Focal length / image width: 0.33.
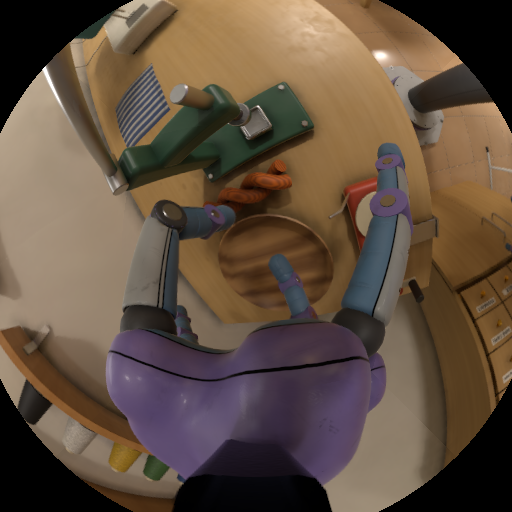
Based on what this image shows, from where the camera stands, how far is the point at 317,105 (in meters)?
0.17

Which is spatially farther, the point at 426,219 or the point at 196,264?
the point at 196,264

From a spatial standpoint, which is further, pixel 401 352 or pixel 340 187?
pixel 401 352

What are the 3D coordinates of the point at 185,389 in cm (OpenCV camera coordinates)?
(-1.9, 3.7, 3.4)

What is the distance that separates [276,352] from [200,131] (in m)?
0.16

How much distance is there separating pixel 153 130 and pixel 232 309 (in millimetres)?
521

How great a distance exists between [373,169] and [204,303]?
570 millimetres

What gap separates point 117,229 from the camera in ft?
1.11

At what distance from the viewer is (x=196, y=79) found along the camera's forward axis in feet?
0.59

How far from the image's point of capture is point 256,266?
36.7 centimetres

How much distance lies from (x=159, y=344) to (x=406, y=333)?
2.707 ft

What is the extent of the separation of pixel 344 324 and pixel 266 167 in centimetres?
26.4

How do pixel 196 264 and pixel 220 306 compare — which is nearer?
pixel 196 264

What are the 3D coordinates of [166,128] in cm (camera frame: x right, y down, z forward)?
(-8.4, -11.9, 11.3)

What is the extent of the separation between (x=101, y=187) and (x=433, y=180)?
1590 mm

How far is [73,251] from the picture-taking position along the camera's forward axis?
22.5cm

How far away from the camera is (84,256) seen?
0.25 m

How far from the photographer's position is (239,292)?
1.274 feet

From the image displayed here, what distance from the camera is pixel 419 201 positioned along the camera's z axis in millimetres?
188

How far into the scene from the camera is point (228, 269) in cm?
37.4

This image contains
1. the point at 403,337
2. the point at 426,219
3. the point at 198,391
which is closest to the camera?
the point at 198,391

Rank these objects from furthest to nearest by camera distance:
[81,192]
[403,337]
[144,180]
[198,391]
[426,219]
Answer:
1. [403,337]
2. [81,192]
3. [426,219]
4. [144,180]
5. [198,391]

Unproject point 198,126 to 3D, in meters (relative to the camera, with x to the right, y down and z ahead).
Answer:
(-0.048, -0.109, 0.109)
